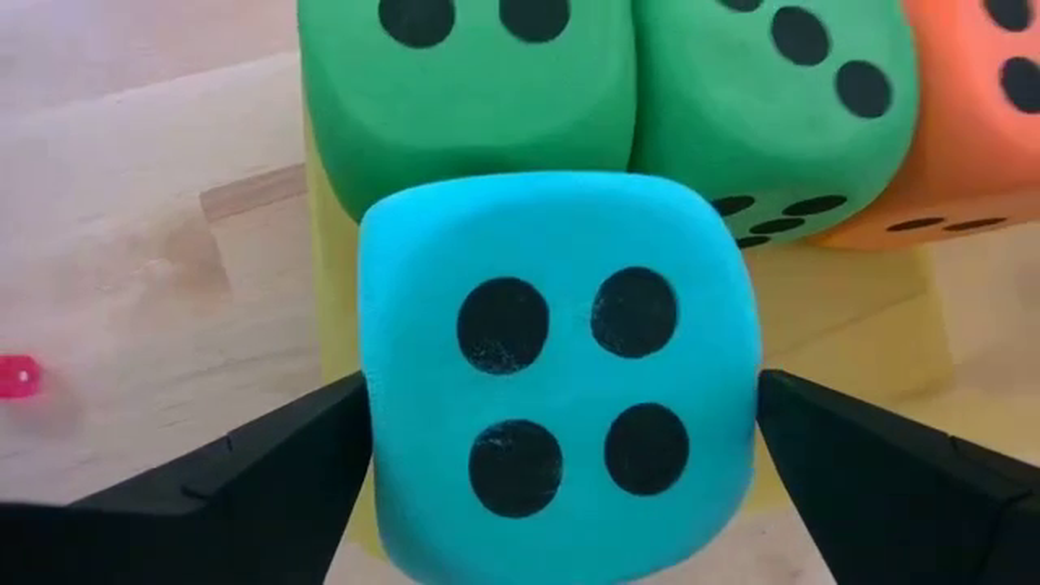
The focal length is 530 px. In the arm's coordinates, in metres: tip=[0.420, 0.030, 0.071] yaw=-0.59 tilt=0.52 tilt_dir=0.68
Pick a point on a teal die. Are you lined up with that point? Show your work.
Teal die: at (553, 374)
Going straight down, the gripper lands at: (573, 388)
Error right in the picture ≈ -0.007 m
Error up in the picture ≈ 0.003 m
Picture right, in the arm's axes = (cos(yaw), sin(yaw)) = (cos(-0.59), sin(-0.59)) = (0.831, -0.556)
Picture up, in the arm's axes = (-sin(yaw), cos(yaw)) = (0.556, 0.831)
Move = error right × picture right + error up × picture up = -0.007 × (0.831, -0.556) + 0.003 × (0.556, 0.831) = (-0.004, 0.006) m
Target = tip + move = (0.420, 0.030) + (-0.004, 0.006) = (0.416, 0.036) m
Distance to move = √((-0.004)² + 0.006²) = 0.007 m
Lined up (within 0.02 m)? 0.007 < 0.02, so yes
